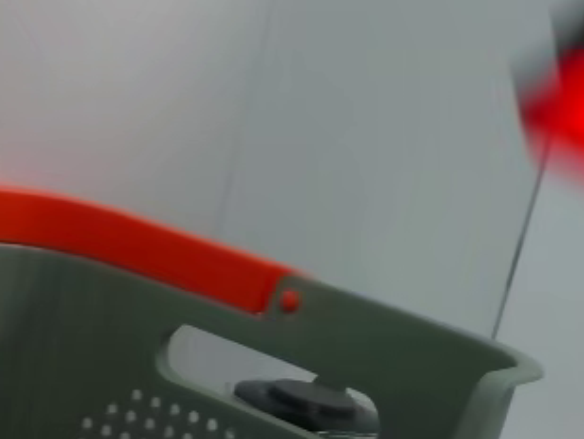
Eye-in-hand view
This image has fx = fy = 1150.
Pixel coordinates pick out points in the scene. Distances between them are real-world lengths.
How far do you reckon the spot at (123,8) is from the spot at (240,419)? -> 192mm.
How far do you reckon the spot at (65,6) is from the spot at (409,40)? -> 285mm.
How far do you reckon the spot at (154,184) is from the spot at (265,275)? -> 113mm.
which is deeper the spot at (265,275) or the spot at (539,292) -> The spot at (539,292).
